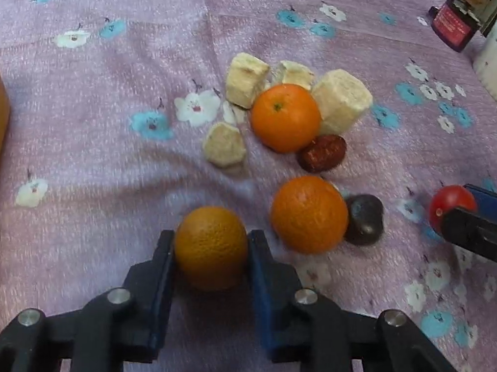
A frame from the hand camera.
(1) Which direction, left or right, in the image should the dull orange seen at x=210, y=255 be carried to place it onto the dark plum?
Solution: Right.
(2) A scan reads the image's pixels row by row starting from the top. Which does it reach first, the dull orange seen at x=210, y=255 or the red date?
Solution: The red date.
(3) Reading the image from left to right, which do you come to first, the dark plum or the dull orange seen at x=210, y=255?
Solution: The dull orange.
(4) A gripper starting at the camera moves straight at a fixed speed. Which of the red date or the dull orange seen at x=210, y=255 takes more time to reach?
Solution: The red date.
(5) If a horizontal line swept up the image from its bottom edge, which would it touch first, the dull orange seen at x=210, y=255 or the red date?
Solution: The dull orange.
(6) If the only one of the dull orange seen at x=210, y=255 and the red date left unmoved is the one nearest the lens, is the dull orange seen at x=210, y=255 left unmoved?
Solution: Yes.
